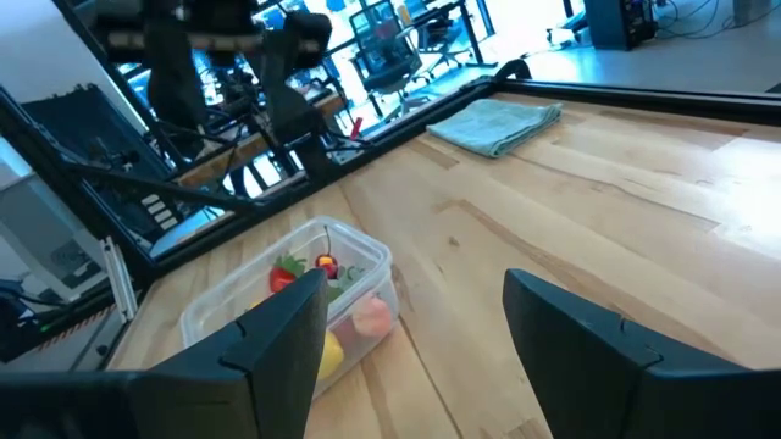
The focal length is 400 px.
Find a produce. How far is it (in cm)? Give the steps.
Location: (332, 359)
Endpoints: (328, 375), (336, 337)
Apparent span = √((336 − 328)² + (375 − 337)²) = 39 px
Real span ≈ 3.0 cm
Distance from the camera = focal length × real span / apparent span = 400 × 3.0 / 39 = 30.8 cm
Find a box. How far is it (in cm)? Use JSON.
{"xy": [361, 292], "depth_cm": 28.1}
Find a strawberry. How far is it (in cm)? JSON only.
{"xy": [288, 268], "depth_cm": 38.8}
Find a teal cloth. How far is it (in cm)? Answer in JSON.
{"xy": [494, 123], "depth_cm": 60.1}
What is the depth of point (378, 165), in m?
0.70
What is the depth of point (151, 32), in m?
0.29
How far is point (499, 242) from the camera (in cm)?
37.2
